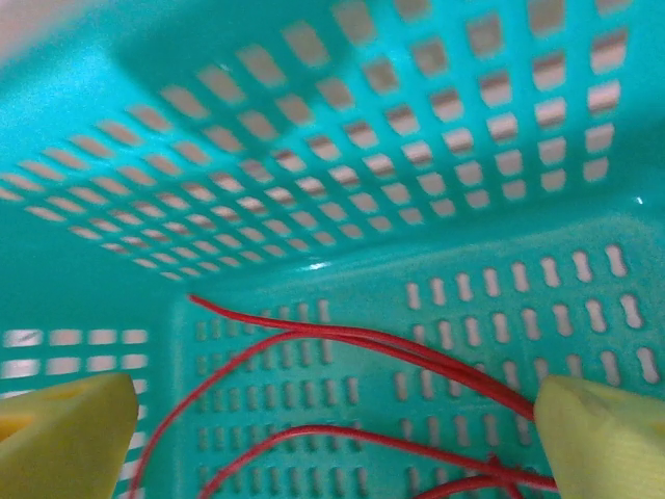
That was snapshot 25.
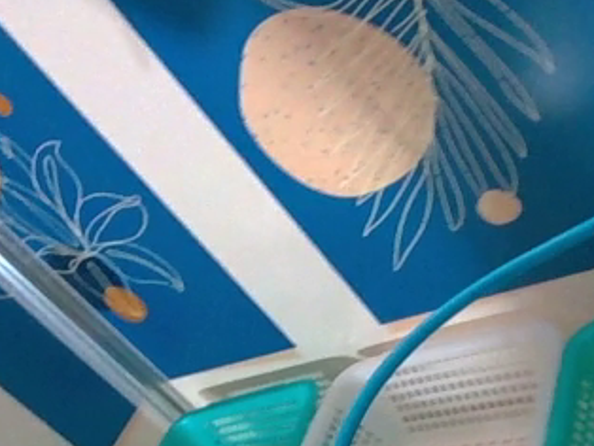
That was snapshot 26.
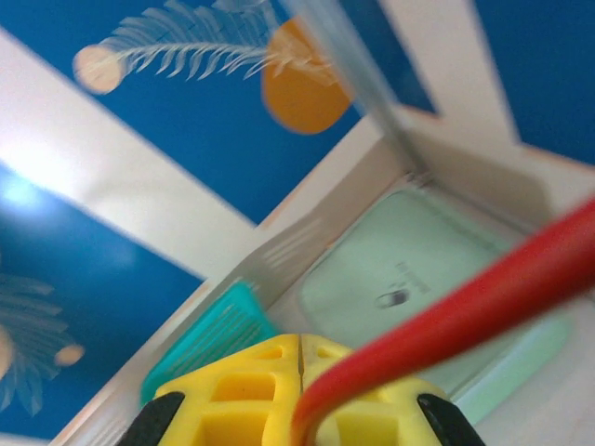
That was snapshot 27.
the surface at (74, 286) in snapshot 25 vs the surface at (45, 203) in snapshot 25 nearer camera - The surface at (45, 203) in snapshot 25.
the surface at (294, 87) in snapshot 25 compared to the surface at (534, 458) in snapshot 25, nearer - The surface at (294, 87) in snapshot 25.
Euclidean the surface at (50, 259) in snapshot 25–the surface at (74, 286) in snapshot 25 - 0.6 inches.
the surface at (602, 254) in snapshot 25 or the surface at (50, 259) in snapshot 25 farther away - The surface at (50, 259) in snapshot 25.
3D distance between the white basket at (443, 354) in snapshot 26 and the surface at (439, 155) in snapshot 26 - 8.2 inches.
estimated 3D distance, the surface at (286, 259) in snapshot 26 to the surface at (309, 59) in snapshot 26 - 9.1 inches.
